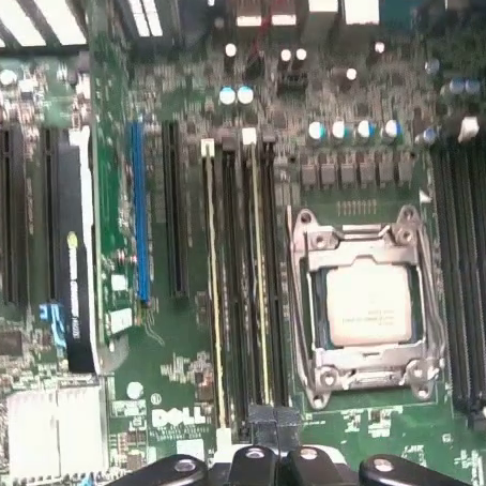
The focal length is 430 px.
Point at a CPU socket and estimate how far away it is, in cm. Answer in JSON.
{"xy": [368, 327], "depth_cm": 21.7}
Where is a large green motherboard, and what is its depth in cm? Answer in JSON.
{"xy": [197, 284], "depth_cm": 22.0}
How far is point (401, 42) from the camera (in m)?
0.23
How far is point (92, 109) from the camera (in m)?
0.15
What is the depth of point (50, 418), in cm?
20.2
